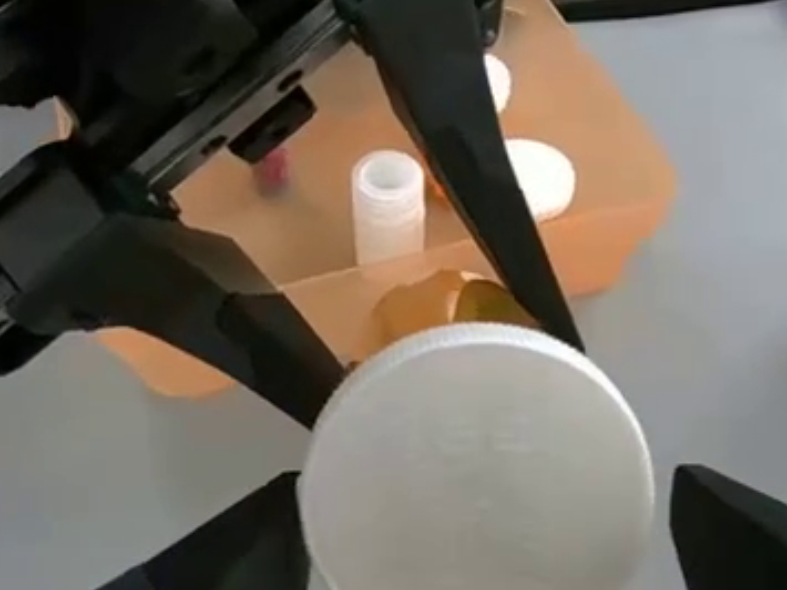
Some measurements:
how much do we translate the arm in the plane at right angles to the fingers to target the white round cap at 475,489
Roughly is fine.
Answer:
1 centimetre to the left / 1 centimetre up
